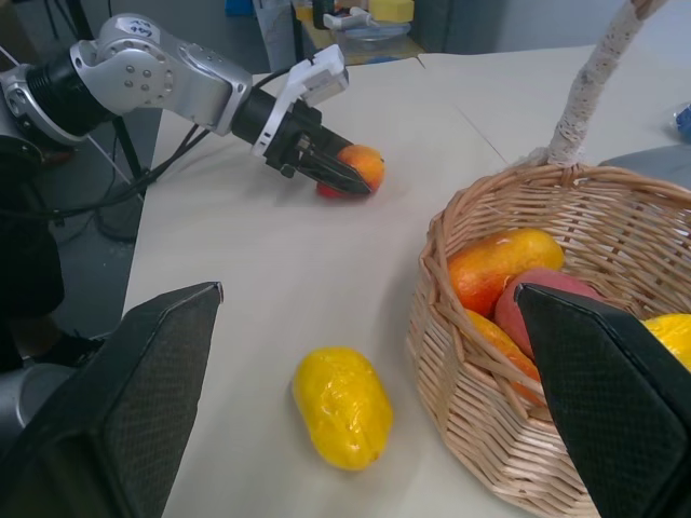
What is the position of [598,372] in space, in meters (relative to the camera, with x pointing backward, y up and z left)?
(-0.072, -0.020, -0.044)

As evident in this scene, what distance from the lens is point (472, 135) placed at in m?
0.535

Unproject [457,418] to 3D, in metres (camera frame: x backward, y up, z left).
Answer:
(-0.226, -0.085, -0.062)

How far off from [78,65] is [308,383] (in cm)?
28.6

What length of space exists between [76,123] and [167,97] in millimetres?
77

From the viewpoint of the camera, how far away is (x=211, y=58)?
34.9 centimetres

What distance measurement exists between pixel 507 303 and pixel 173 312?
23.0 centimetres

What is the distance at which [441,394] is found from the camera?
238mm

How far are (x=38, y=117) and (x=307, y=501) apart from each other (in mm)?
340

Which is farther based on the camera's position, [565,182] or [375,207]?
[375,207]

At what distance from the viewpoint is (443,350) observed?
0.724 ft

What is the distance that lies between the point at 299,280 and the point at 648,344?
1.024 feet

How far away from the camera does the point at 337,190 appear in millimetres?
406

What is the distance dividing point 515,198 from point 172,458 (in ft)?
0.923

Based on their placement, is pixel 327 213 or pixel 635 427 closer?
pixel 635 427

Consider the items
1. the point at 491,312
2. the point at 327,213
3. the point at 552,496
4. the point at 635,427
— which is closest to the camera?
the point at 635,427

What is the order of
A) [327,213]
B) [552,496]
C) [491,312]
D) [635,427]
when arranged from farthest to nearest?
[327,213]
[491,312]
[552,496]
[635,427]

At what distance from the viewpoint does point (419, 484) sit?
0.812ft

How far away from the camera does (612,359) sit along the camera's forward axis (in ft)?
0.223

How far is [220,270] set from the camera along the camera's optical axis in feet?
1.244

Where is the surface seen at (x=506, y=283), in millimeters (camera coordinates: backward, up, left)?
(-277, -17, -108)

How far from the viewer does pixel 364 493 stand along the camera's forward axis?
0.805 feet

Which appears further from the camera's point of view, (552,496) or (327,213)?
(327,213)
